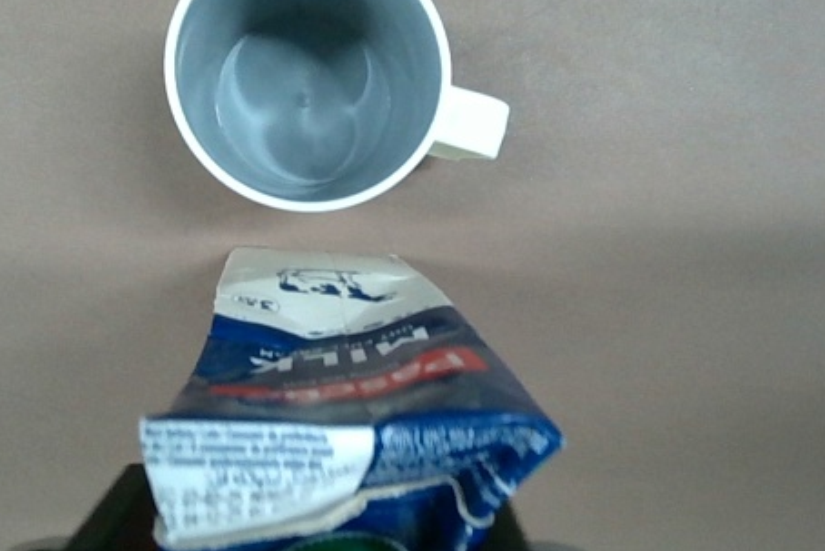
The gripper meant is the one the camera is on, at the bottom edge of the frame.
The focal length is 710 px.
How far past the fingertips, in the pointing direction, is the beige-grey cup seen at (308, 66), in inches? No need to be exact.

5 inches.

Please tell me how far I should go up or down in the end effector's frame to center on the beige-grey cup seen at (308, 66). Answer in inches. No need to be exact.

Up: 5 inches.

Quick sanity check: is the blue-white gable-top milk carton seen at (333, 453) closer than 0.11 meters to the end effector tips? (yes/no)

Yes.

